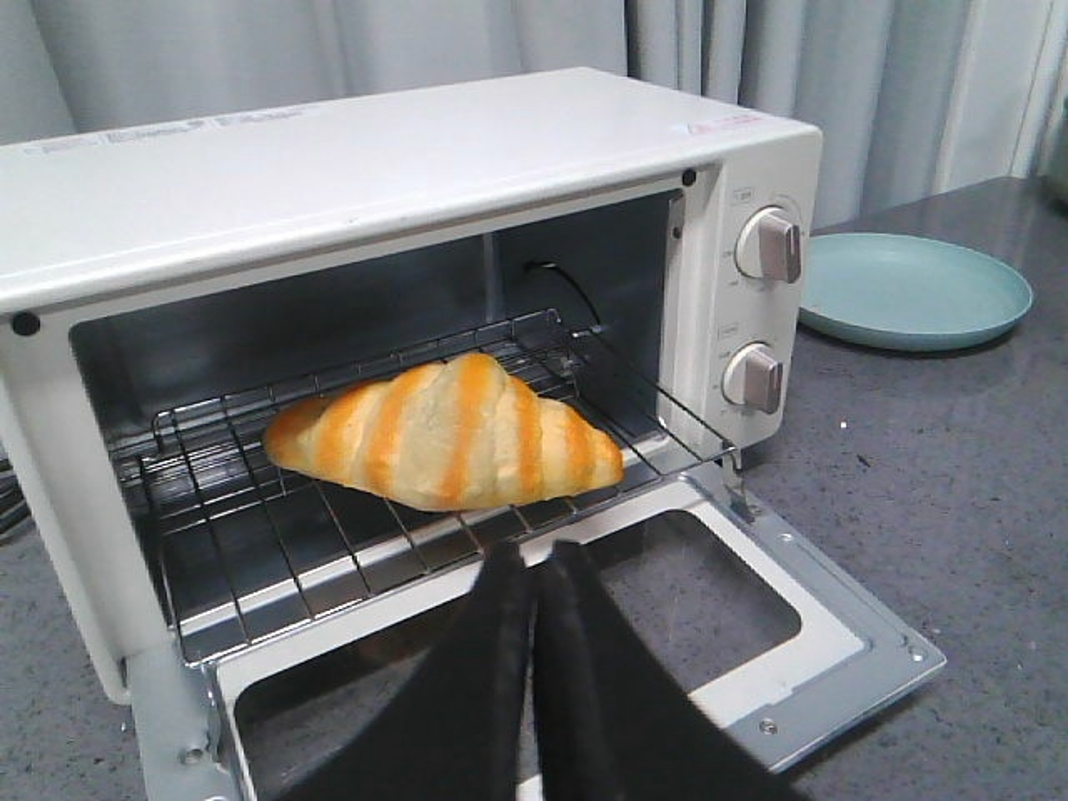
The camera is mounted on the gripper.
Operator: one word, left or right: which side of the pale teal plate @ (x=880, y=291) is the bread on in the picture?
Robot: left
Operator: Against the bread, is the pale teal plate @ (x=880, y=291) farther from or nearer to the camera? Reply farther or closer.
Robot: farther
Operator: The direction from the pale teal plate @ (x=880, y=291) to the bread in the image: down or up?
Robot: down
